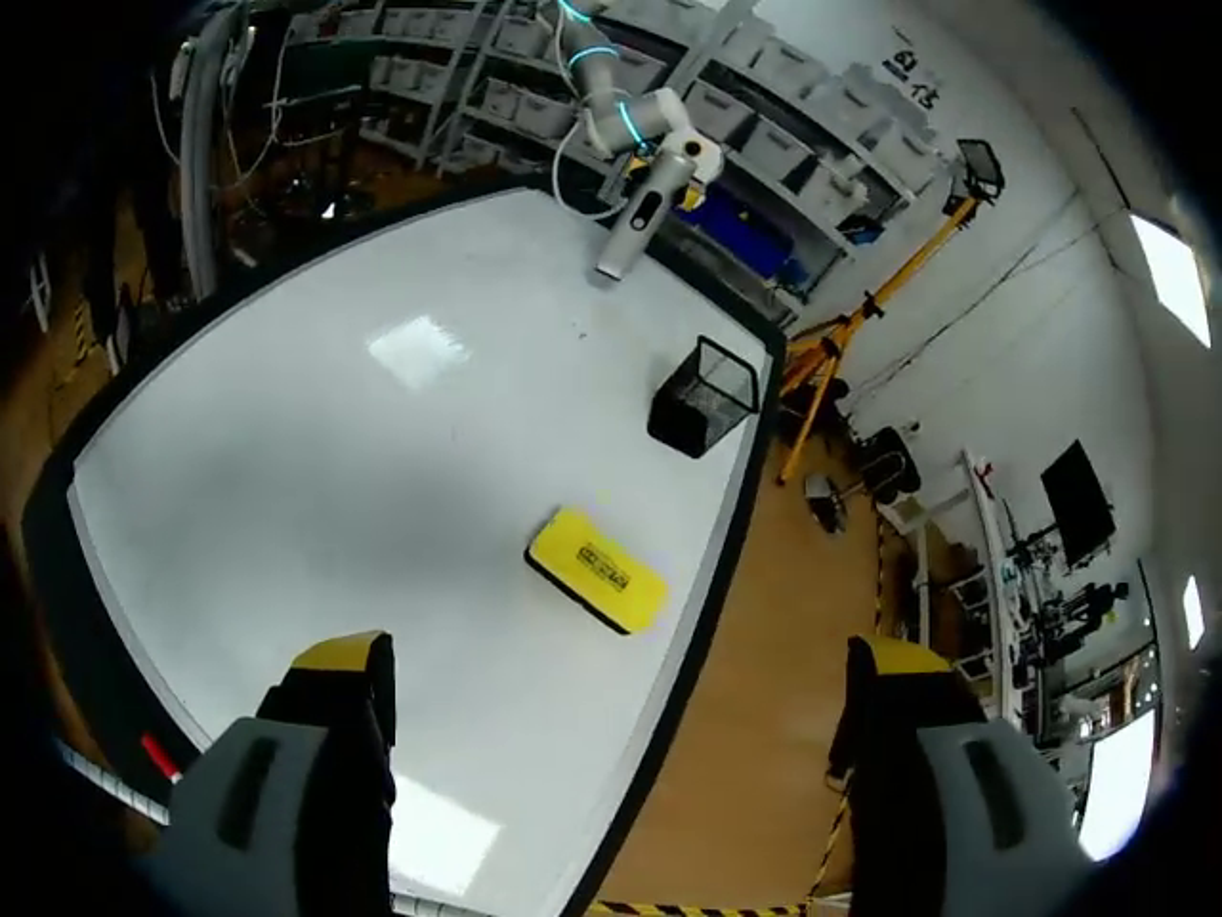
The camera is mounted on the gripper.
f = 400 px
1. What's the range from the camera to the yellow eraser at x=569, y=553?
30.3 centimetres
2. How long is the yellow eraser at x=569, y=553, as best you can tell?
11.1 centimetres
